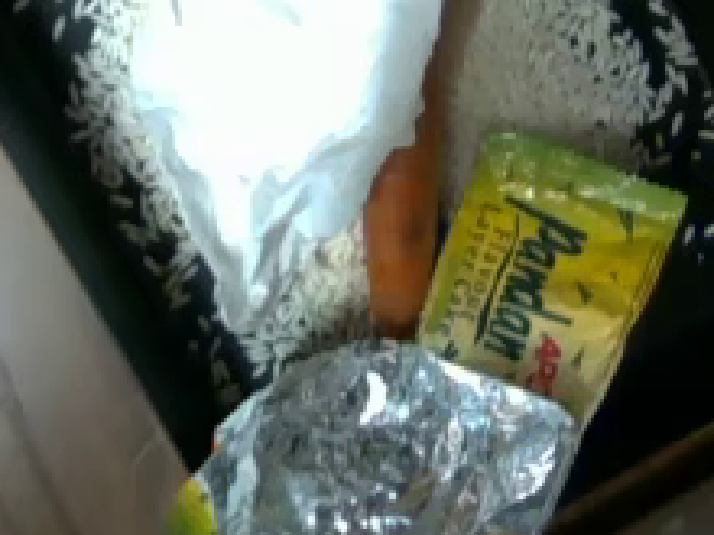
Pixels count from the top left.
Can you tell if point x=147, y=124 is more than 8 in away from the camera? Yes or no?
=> yes
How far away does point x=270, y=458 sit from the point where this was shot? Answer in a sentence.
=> Point x=270, y=458 lies at roughly 9.9 in from the camera.
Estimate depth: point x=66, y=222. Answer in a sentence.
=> Relative to the camera, point x=66, y=222 sits at a depth of 10.9 in.
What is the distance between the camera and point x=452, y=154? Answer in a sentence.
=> The distance from the camera to point x=452, y=154 comes out to 11.4 in.
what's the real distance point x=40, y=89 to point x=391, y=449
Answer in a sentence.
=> As the crow flies, point x=40, y=89 to point x=391, y=449 is 5.1 in.
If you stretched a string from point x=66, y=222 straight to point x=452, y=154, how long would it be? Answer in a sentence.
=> Measured point to point, point x=66, y=222 and point x=452, y=154 are 4.1 in apart.
